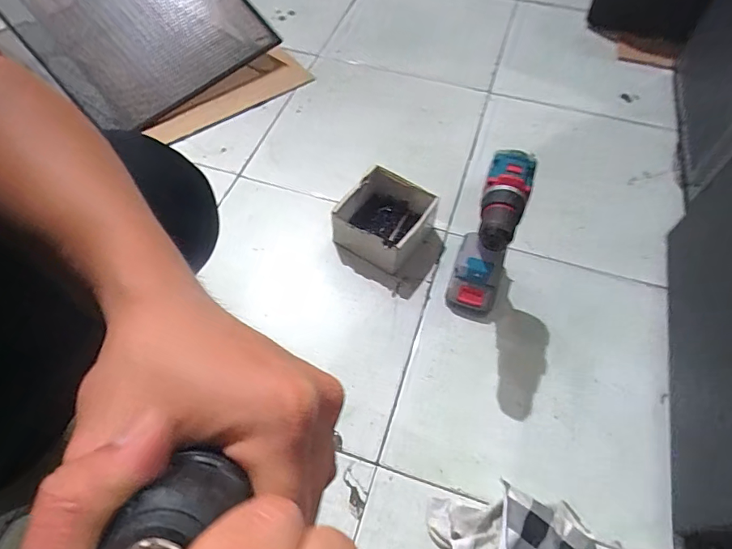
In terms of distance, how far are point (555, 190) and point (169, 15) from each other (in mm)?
846

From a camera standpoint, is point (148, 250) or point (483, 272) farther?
point (483, 272)

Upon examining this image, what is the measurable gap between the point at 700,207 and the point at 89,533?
2.978ft

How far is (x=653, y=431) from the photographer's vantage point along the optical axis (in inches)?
24.44

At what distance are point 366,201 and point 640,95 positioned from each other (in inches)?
26.62

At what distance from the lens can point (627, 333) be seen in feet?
2.334

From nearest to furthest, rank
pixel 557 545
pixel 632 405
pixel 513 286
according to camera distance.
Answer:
pixel 557 545, pixel 632 405, pixel 513 286

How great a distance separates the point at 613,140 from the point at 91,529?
101.8 cm

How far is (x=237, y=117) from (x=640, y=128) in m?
0.822

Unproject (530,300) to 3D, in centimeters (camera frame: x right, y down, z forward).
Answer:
(26.2, 4.2, 74.0)

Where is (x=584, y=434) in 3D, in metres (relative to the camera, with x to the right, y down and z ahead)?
(0.290, 0.213, 0.619)

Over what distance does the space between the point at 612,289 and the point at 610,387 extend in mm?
175

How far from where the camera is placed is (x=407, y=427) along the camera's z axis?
2.068 feet

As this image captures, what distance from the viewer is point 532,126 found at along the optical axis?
962 millimetres

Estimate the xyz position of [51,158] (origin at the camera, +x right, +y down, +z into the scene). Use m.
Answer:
(-0.167, -0.062, 0.248)

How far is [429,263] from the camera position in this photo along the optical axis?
0.762 metres

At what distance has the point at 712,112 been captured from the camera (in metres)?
0.851

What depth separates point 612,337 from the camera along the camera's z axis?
2.320 feet

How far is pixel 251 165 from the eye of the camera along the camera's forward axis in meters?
0.897

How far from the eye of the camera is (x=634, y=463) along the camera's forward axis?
59.8 centimetres

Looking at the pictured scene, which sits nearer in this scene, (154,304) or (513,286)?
(154,304)

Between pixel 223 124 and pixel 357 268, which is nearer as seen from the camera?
pixel 357 268

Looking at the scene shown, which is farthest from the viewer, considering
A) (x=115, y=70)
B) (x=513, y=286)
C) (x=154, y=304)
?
(x=115, y=70)
